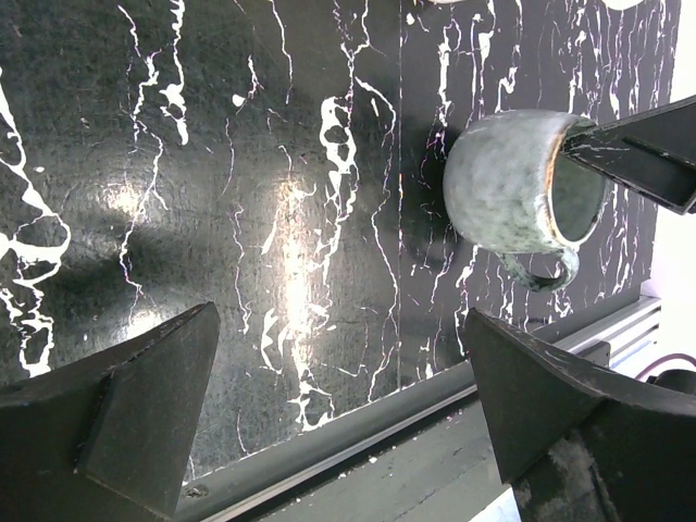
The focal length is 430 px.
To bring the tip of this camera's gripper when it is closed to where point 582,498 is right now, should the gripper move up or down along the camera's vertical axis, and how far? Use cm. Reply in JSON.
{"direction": "down", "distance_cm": 2.5}

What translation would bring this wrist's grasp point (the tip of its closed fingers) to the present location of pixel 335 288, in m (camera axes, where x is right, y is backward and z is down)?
(-0.007, -0.115, -0.005)

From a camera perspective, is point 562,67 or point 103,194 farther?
point 562,67

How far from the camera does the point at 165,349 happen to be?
10.5 centimetres

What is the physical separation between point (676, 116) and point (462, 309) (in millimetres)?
188

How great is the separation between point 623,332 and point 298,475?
51.5cm

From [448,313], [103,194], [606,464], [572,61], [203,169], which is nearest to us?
[606,464]

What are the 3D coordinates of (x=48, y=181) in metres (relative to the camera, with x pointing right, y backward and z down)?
(-0.121, -0.168, -0.034)

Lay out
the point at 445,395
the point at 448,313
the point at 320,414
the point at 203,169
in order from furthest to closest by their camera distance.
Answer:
the point at 445,395, the point at 448,313, the point at 320,414, the point at 203,169

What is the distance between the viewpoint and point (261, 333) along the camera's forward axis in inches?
9.34

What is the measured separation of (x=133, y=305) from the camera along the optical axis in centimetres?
19.4

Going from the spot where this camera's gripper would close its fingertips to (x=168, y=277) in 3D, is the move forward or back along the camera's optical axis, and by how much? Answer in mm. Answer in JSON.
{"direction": "forward", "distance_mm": 53}

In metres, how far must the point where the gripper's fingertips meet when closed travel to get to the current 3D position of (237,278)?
0.095

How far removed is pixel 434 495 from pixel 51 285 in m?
0.323

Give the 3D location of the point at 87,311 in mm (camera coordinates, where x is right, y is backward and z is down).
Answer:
(-114, -183, 20)

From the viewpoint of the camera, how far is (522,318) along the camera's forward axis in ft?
1.345

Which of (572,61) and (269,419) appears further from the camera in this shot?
(572,61)

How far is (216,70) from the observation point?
202 millimetres

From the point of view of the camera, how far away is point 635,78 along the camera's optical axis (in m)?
0.495

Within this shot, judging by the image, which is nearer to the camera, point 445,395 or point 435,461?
point 435,461

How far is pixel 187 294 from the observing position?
8.22 inches

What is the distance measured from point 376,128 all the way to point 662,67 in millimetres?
501

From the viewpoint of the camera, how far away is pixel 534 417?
0.322 ft

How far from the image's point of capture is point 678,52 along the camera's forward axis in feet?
1.852

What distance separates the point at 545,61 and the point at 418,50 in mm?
164

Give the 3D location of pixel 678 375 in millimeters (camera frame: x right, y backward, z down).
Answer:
(312, -398, 105)

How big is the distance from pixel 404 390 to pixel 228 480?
14.2 cm
